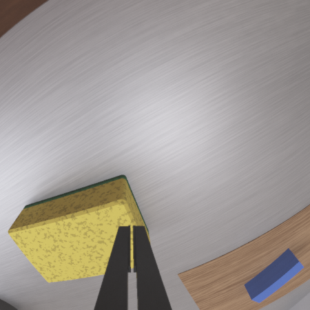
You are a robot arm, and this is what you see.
So how far away from us is the sponge near (77, 229) in this picture?

14 cm.

Say the depth of the block near (274, 276).

22 cm.

Camera distance of point (114, 216)?

14 cm.

Okay, point (241, 285) versus point (83, 66): which one's closer to the camera?

Point (83, 66).

Distance of point (131, 217) from the lens?

14 cm.

